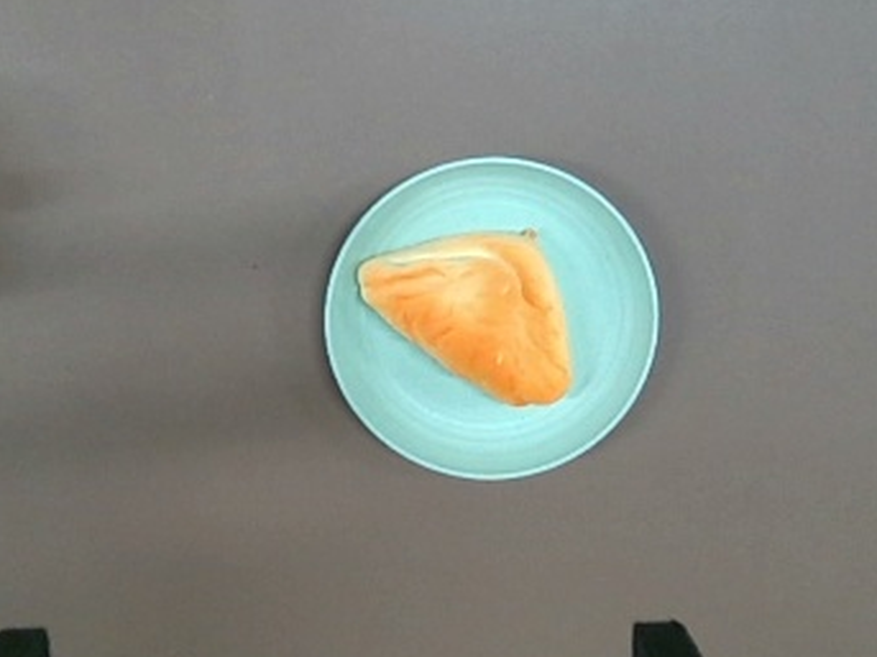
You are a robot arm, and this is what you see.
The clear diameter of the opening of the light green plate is 7.1 inches.
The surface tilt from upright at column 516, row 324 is 64°.
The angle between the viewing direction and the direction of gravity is 15°.
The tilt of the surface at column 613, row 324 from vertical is 79°.
